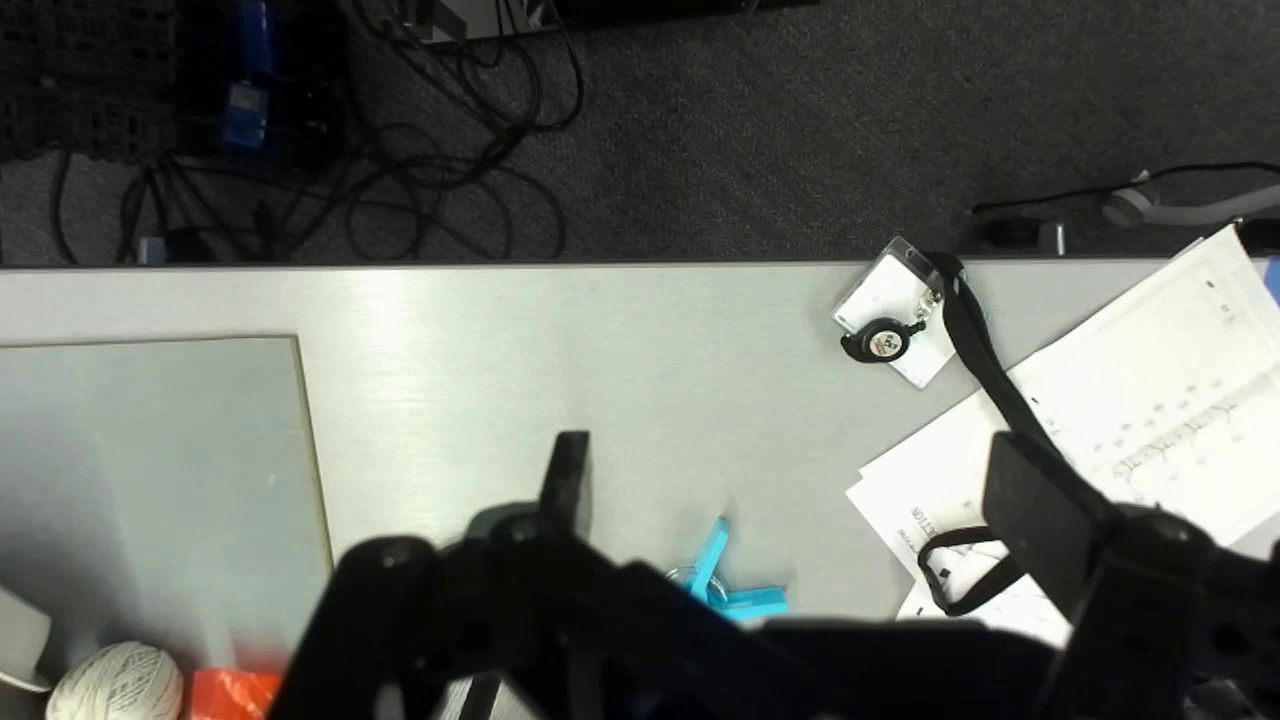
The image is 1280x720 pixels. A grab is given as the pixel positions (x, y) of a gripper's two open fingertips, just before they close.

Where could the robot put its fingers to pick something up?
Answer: [[691, 541], [729, 556]]

